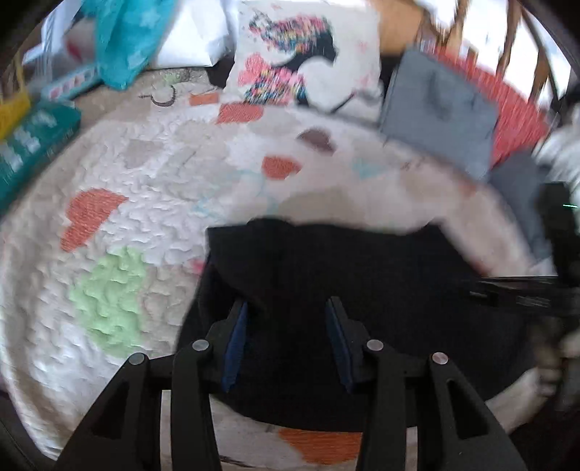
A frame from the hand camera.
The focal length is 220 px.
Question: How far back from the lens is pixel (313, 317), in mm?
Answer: ~159 millimeters

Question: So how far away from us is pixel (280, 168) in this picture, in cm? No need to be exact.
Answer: ~30 centimeters

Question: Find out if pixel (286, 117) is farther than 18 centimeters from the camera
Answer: Yep

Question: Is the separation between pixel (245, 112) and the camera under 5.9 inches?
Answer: Nope

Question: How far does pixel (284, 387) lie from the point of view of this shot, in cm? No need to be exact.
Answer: ~13 centimeters

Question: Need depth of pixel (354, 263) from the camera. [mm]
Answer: ~193 millimeters

